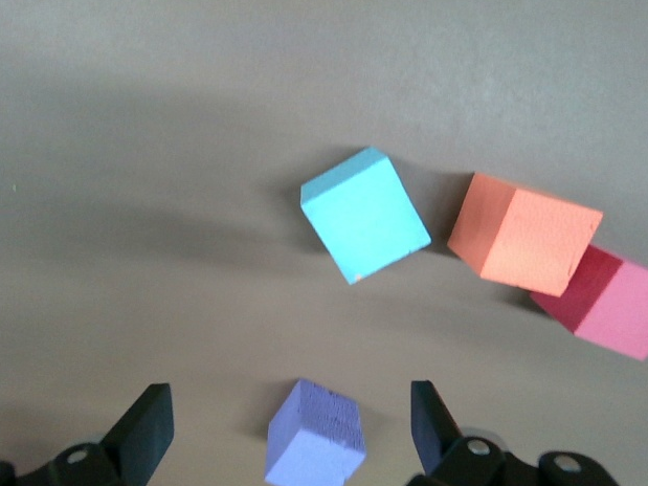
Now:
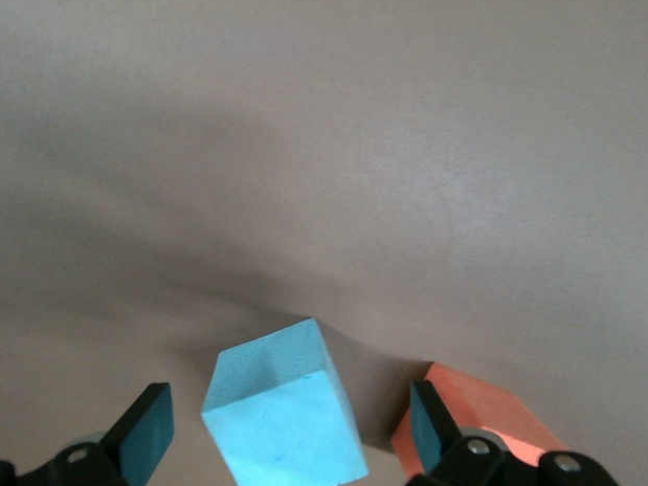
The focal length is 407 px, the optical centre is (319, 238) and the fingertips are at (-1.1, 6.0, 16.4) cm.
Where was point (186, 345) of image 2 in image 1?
[275, 181]
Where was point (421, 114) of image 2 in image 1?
out of view
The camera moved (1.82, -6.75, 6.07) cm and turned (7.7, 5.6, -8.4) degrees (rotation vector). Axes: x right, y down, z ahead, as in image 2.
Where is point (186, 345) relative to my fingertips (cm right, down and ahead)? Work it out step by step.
Same point in image 1: (275, 181)
Lens distortion: small
Corrected for the turn = (275, 181) rotated by (-7.7, -5.6, 8.4) degrees = (240, 227)
Parallax in y = 227 − 345 = -118 px
Pixels from centre = 227 − 238 = -11 px
Depth = (focal length × move down − pixels from centre × move ahead) ÷ parallax = (407 × (-6.75) − (-11) × 6.07) ÷ (-118) = (-2747.25 − (-66.77)) ÷ (-118) = -2680.48 ÷ (-118) = 22.7 cm
Right of the camera = (x − centre x) × depth ÷ focal length = (186 − 319) × 22.7 ÷ 407 = -7.4 cm
Down from the camera = (y − centre y) × depth ÷ focal length = (345 − 238) × 22.7 ÷ 407 = 6.0 cm
From the fingertips = (right, down, depth) − fingertips = (-7.4, 6.0, 22.7) − (-1.1, 6.0, 16.4) = (-6.3, 0.0, 6.3) cm
Between the fingers? no
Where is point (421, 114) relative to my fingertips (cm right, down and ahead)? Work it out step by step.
Same point in image 1: out of view, so can't triangulate
Depth by eye ≈ 21.4 cm
Right of the camera = (x − centre x) × depth ÷ focal length = (421 − 319) × 21.4 ÷ 407 = 5.4 cm
Down from the camera = (y − centre y) × depth ÷ focal length = (114 − 238) × 21.4 ÷ 407 = -6.5 cm
From the fingertips = (right, down, depth) − fingertips = (5.4, -6.5, 21.4) − (-1.1, 6.0, 16.4) = (6.5, -12.5, 5.0) cm
Between the fingers? no
